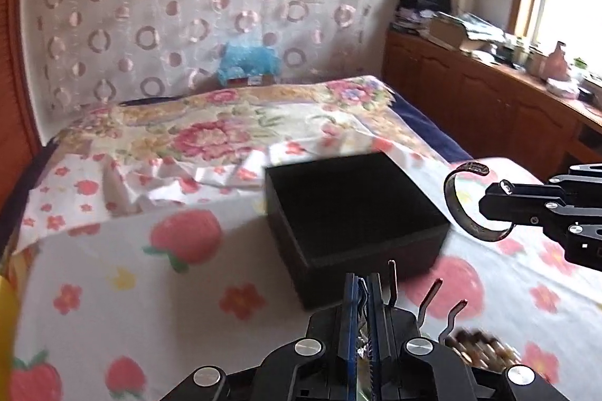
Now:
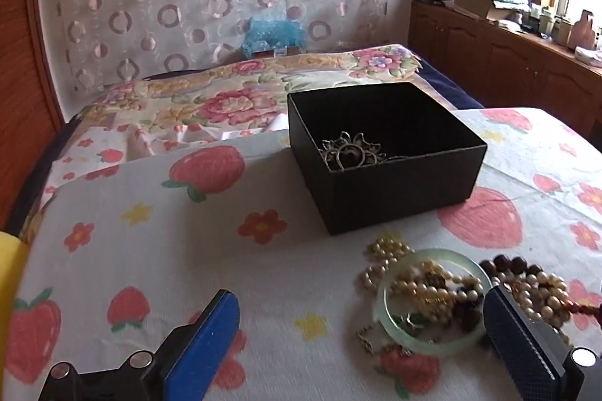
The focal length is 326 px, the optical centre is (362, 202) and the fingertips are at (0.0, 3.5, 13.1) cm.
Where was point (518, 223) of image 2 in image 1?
[479, 291]
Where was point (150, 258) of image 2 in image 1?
[140, 328]
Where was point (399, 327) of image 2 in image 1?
out of view
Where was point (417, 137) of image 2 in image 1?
[385, 207]
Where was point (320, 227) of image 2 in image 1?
[295, 302]
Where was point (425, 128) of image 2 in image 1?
[393, 200]
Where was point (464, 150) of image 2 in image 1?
[429, 236]
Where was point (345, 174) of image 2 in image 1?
[318, 269]
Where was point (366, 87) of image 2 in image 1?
[337, 160]
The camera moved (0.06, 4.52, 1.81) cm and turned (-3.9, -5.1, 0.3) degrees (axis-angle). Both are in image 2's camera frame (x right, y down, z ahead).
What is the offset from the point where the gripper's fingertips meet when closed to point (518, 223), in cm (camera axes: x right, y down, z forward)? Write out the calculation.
In image 1: (479, 291)
Lens distortion: too large to triangulate
Depth by eye ~ 25.3 cm
Right of the camera ~ 13.2 cm
Down from the camera ~ 1.8 cm
Offset = (right, down, depth) - fingertips = (13.2, 1.8, 25.3) - (0.0, 3.5, 13.1) = (13.2, -1.7, 12.2) cm
Between the fingers? no
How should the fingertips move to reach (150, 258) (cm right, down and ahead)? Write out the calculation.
In image 1: (140, 328)
Lens distortion: too large to triangulate
Depth by eye ~ 19.8 cm
Right of the camera ~ -15.5 cm
Down from the camera ~ 4.1 cm
Offset = (right, down, depth) - fingertips = (-15.5, 4.1, 19.8) - (0.0, 3.5, 13.1) = (-15.5, 0.6, 6.7) cm
Between the fingers? no
